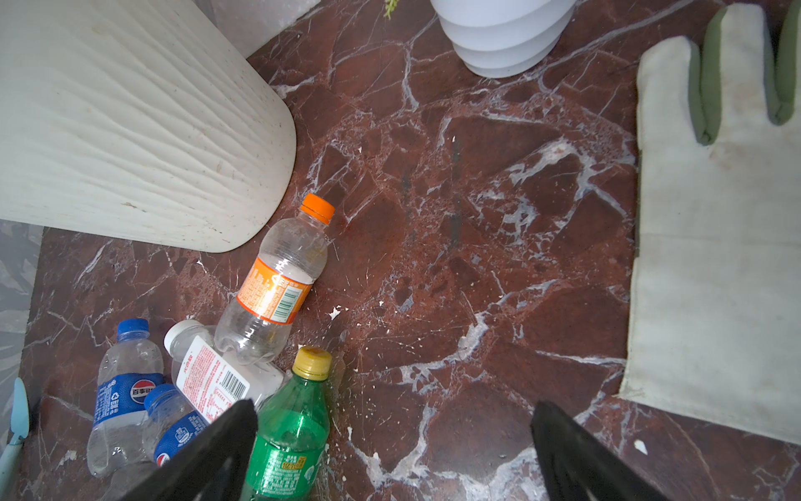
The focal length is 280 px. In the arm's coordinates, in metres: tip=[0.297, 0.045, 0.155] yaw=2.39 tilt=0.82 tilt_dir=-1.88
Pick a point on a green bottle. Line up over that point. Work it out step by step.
Green bottle: pixel (293, 416)
Where the gripper would land: (464, 366)
Error right in the picture ≈ -0.126 m
Error up in the picture ≈ -0.035 m
Picture right, in the arm's axes = (cos(yaw), sin(yaw)) = (cos(2.39), sin(2.39)) = (-0.731, 0.683)
Picture up, in the arm's axes = (-sin(yaw), cos(yaw)) = (-0.683, -0.731)
Move = error right × picture right + error up × picture up = -0.126 × (-0.731, 0.683) + (-0.035) × (-0.683, -0.731) = (0.116, -0.060) m
Goal = tip + move = (0.297, 0.045) + (0.116, -0.060) = (0.413, -0.015) m
Length of the move = √(0.116² + (-0.060)²) = 0.131 m
Already lined up (within 0.02 m)? 0.131 ≥ 0.02, so no
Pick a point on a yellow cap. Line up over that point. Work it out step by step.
Yellow cap: pixel (313, 360)
Where the gripper would land: (464, 366)
Error right in the picture ≈ -0.114 m
Error up in the picture ≈ 0.003 m
Picture right, in the arm's axes = (cos(yaw), sin(yaw)) = (cos(2.39), sin(2.39)) = (-0.731, 0.683)
Picture up, in the arm's axes = (-sin(yaw), cos(yaw)) = (-0.683, -0.731)
Move = error right × picture right + error up × picture up = -0.114 × (-0.731, 0.683) + 0.003 × (-0.683, -0.731) = (0.081, -0.080) m
Goal = tip + move = (0.297, 0.045) + (0.081, -0.080) = (0.378, -0.035) m
Length of the move = √(0.081² + (-0.080)²) = 0.114 m
Already lined up (within 0.02 m)? 0.114 ≥ 0.02, so no
